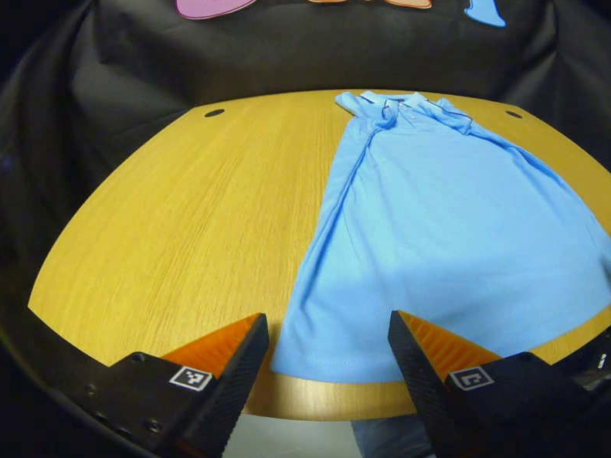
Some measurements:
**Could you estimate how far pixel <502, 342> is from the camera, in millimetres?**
Approximately 114 mm.

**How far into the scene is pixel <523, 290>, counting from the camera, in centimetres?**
Approximately 13.5 cm.

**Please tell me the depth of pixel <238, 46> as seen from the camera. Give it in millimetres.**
Approximately 461 mm.

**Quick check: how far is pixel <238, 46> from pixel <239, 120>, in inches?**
Approximately 11.3 in.

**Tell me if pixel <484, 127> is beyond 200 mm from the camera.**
Yes.

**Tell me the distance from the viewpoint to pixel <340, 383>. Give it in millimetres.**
Approximately 124 mm.

